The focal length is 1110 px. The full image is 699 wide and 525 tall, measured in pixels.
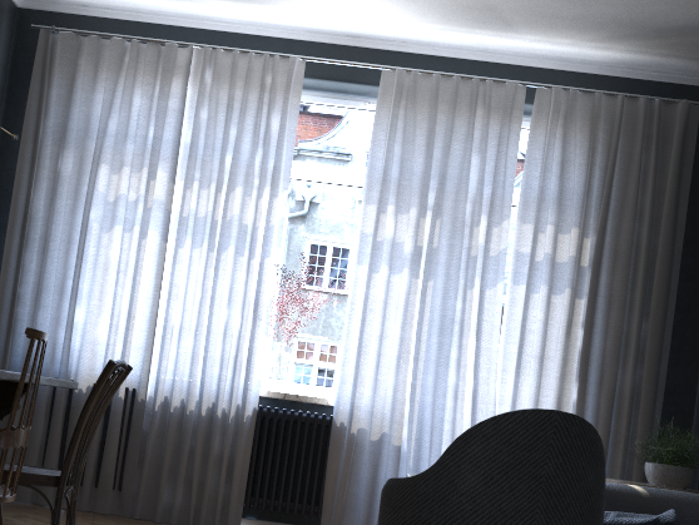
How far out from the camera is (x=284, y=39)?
6.80 m

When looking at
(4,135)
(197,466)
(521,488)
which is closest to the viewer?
(521,488)

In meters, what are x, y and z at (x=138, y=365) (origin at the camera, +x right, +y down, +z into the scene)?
(-1.22, 0.59, 6.36)

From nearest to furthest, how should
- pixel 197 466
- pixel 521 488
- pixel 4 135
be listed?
pixel 521 488 < pixel 197 466 < pixel 4 135

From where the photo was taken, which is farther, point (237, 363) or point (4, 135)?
point (4, 135)

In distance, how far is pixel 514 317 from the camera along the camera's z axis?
638cm

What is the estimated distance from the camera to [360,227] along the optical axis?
647 cm

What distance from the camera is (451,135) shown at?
6.51 m

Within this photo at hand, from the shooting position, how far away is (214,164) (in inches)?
256

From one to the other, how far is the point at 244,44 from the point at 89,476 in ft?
8.96

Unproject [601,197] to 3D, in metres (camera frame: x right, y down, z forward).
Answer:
(1.43, -0.36, 6.50)

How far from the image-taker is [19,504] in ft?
20.1

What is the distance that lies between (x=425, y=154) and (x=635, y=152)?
1188 millimetres

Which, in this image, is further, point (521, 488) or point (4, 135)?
point (4, 135)

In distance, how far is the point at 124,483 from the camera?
6240 millimetres

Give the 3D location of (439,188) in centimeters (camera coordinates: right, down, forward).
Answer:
(51, -42, 645)

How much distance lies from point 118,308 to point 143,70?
142cm

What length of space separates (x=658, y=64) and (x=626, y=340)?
161 centimetres

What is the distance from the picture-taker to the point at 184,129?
6.54 m

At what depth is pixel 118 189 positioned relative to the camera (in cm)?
650

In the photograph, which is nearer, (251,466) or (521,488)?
(521,488)

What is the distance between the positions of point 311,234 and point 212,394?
47.1 inches

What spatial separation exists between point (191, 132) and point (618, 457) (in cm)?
307
